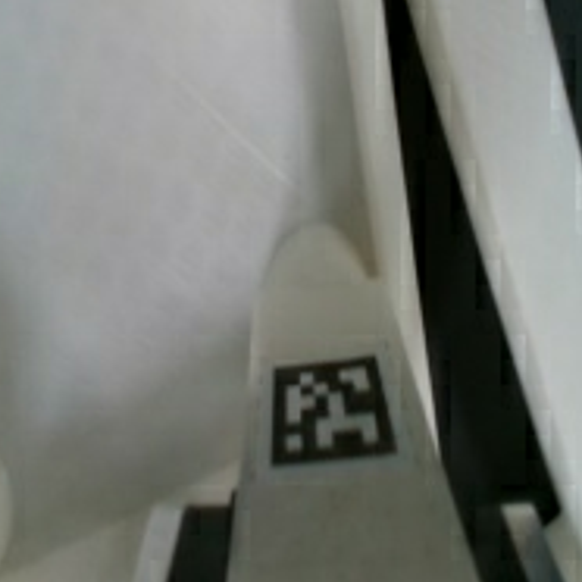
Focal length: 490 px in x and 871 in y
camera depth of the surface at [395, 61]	13 cm
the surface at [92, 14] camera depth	13 cm
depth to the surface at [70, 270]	14 cm
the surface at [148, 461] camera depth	16 cm
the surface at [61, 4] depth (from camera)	13 cm
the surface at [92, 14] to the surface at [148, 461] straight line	8 cm
